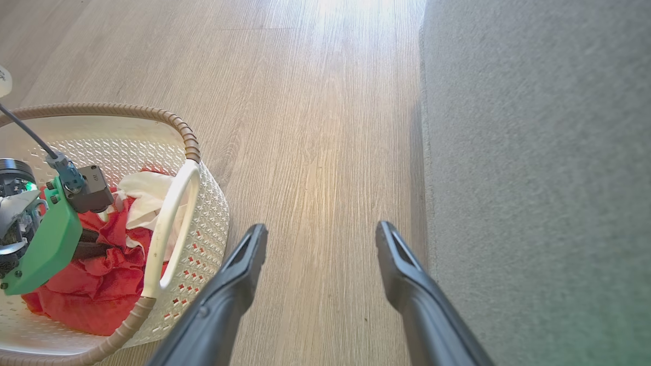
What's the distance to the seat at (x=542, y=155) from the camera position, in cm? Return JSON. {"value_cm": 10}
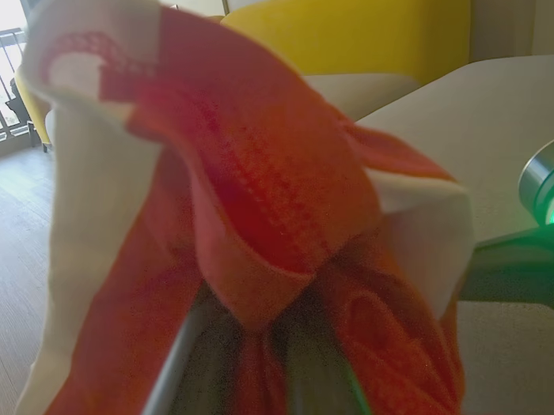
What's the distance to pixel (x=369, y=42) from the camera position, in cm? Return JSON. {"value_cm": 133}
